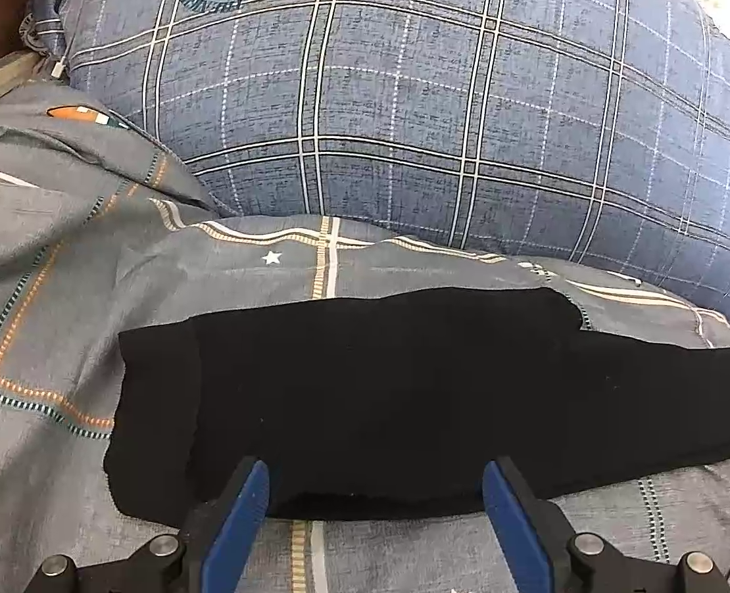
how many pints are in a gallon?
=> 8 pints
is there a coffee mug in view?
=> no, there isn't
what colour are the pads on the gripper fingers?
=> blue
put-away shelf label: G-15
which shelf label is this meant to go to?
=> it should go to shelf G-15.
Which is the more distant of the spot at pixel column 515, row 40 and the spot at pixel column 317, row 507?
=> the spot at pixel column 515, row 40
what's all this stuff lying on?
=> it's on a grey patterned fabric that looks like a bedsheet.
